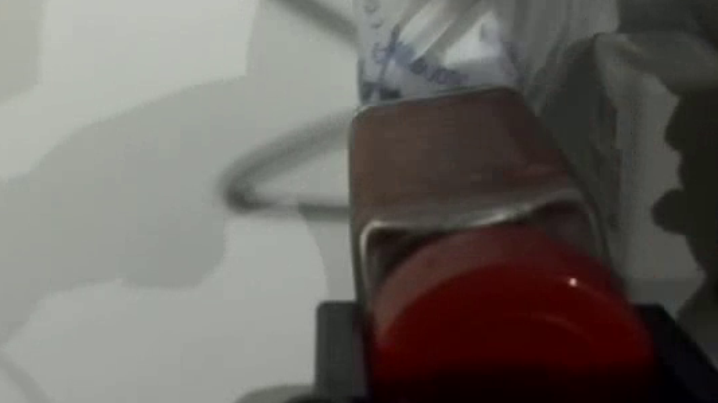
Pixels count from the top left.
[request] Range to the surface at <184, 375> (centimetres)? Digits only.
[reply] 40.0
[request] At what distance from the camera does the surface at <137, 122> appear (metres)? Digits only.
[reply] 0.352
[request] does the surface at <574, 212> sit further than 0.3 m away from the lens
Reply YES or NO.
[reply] NO
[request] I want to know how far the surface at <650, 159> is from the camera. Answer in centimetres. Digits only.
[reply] 29.6
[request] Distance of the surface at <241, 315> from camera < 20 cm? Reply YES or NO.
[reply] NO
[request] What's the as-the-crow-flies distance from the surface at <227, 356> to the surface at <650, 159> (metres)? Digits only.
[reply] 0.187
